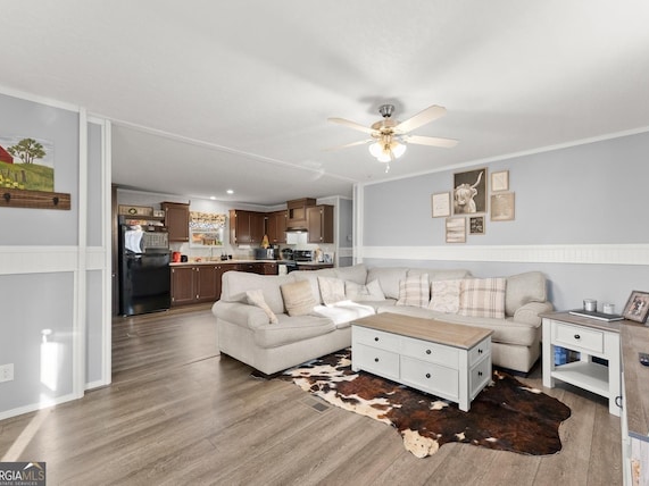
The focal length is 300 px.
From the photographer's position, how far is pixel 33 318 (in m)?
2.46

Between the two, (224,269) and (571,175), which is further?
(224,269)

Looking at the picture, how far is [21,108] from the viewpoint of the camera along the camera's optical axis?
242cm

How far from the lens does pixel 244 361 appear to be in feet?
10.4

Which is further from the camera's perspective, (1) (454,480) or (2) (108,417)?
(2) (108,417)

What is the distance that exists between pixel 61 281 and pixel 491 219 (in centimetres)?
459

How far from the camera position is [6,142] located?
2.37 meters

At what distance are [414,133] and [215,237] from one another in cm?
591

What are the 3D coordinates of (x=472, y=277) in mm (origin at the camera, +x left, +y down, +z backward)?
(-1959, 456, -3948)

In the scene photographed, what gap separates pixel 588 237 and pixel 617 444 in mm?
2135

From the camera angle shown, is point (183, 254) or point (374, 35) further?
point (183, 254)

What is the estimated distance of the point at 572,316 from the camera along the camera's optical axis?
106 inches

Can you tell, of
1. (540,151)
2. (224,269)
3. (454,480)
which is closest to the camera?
(454,480)

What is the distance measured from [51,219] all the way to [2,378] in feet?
3.97

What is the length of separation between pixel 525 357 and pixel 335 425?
6.44ft

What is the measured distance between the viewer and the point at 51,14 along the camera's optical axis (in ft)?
5.16

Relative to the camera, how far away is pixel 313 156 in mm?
3978

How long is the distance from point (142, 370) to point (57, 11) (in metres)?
2.96

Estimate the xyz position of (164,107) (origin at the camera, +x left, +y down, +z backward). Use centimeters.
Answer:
(133, -113, -260)

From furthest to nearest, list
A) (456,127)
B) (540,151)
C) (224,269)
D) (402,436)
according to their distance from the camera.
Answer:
(224,269)
(540,151)
(456,127)
(402,436)

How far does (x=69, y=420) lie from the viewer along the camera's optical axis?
2292mm

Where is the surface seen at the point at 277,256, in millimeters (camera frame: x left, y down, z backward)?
(1248, 350, -8346)

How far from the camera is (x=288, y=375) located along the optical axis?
9.87 feet
